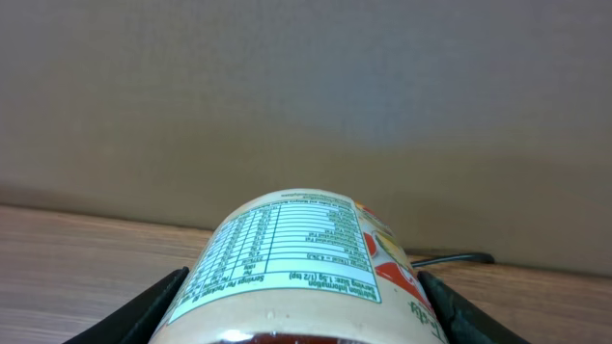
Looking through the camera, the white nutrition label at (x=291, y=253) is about 0.069 m away.
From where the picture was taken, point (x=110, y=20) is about 0.178 m away.
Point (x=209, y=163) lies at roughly 0.253 m from the camera.
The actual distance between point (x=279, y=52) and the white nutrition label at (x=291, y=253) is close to 0.134 m.
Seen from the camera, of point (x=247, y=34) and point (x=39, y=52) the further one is point (x=39, y=52).
